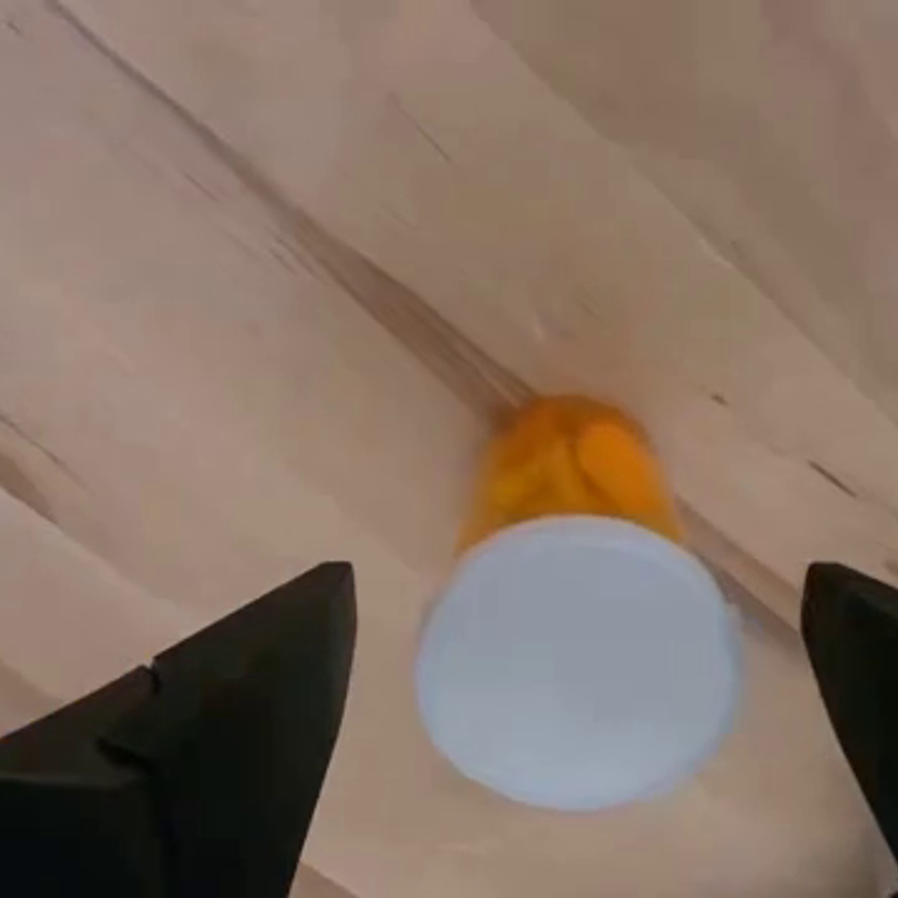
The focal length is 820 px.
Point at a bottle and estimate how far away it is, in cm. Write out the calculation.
Position in the image: (577, 642)
Edge pixels: (458, 566), (737, 661)
Span in the image = √((737 - 458)² + (661 - 566)²) = 295 px
Real span ≈ 4.0 cm
Depth = focal length · real span / span in the image = 820 · 4.0 / 295 = 11.1 cm
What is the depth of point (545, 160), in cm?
14.9
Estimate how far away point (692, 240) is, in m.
0.15
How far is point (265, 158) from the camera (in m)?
0.15
